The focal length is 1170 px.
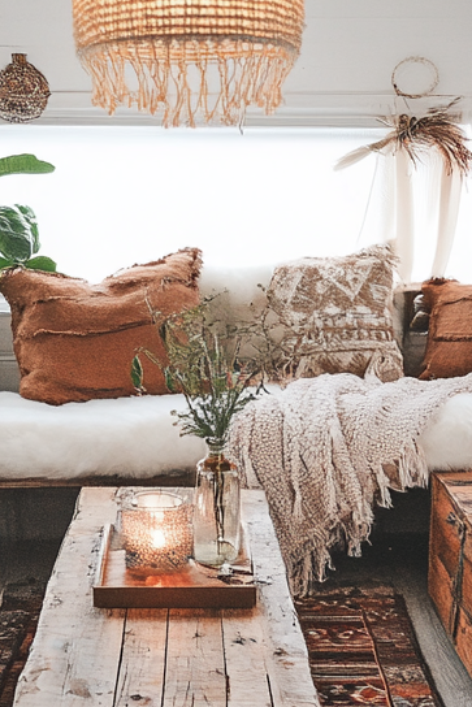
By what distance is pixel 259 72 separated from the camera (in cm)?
245

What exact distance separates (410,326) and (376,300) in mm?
254

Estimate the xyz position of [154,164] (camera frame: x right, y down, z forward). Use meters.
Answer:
(-0.37, -0.85, 5.25)

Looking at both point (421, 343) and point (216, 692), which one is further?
point (421, 343)

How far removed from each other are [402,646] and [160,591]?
132 centimetres

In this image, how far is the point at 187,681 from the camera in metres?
2.52

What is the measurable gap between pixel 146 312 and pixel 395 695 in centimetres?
183

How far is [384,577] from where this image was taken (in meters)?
4.57

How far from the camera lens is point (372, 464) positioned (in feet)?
14.0

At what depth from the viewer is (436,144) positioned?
512 cm

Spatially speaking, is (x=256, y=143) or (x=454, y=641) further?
(x=256, y=143)

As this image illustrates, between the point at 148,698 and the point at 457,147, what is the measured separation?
3.30m

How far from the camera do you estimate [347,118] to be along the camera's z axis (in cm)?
511

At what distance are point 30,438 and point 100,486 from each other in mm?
375

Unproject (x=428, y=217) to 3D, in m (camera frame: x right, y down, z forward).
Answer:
(0.85, -0.60, 5.20)

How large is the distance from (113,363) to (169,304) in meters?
0.34

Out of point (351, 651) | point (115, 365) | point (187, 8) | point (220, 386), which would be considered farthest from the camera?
point (115, 365)

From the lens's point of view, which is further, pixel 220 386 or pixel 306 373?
pixel 306 373

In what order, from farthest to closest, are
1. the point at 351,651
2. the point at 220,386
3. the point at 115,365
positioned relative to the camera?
the point at 115,365 > the point at 351,651 > the point at 220,386

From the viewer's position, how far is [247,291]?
4.95m

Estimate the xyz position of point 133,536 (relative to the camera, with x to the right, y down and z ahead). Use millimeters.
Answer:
(-266, 469, 3010)

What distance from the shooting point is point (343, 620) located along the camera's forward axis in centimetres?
413

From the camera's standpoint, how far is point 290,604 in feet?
9.62
